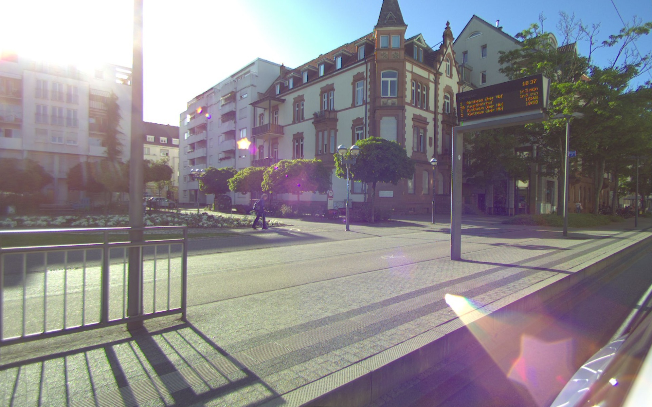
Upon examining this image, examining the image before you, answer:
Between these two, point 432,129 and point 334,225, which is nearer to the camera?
point 334,225

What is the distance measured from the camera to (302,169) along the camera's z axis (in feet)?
83.0

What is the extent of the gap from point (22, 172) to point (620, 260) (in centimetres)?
3286

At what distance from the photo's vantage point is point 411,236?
12873 mm

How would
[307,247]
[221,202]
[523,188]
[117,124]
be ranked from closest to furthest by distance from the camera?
[307,247] < [221,202] < [523,188] < [117,124]

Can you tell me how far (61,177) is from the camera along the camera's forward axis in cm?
4209

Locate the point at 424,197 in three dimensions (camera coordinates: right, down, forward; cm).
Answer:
(965, -16, 3152)

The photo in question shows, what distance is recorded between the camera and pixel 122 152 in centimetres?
4561

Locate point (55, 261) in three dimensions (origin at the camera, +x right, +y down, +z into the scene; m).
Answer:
(-6.13, 1.37, 7.77)

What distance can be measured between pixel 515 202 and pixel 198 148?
162 ft

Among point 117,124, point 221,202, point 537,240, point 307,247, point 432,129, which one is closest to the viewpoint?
point 307,247

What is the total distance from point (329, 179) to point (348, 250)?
61.5 ft

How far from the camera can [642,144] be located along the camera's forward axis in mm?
23369

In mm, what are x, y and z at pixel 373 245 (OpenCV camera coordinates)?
(1527, 1308, 9905)

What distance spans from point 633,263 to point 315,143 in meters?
29.3

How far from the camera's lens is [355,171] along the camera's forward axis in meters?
20.7

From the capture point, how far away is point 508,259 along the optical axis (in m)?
6.98

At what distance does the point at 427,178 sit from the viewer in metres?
32.2

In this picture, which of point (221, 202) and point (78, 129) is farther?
point (78, 129)

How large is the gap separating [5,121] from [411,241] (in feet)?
158

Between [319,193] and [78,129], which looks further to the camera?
[78,129]

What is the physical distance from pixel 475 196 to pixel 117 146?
44.9 metres

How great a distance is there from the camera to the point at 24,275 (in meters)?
6.40
